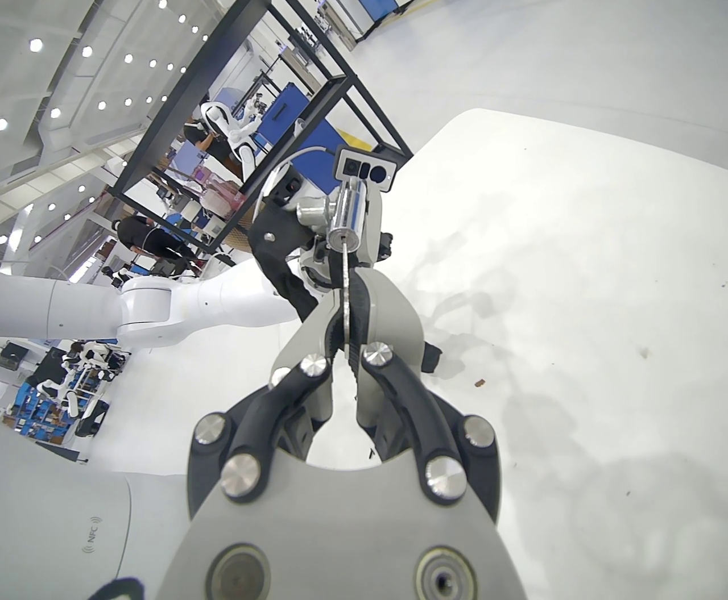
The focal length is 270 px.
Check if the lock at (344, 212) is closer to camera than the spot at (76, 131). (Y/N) Y.
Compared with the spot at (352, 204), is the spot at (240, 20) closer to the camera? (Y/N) N.
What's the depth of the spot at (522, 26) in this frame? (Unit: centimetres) The camera is 168.6 centimetres from the spot at (522, 26).
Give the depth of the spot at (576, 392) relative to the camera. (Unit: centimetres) About 21.2 centimetres from the camera.
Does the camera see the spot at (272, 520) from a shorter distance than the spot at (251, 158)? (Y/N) Y.
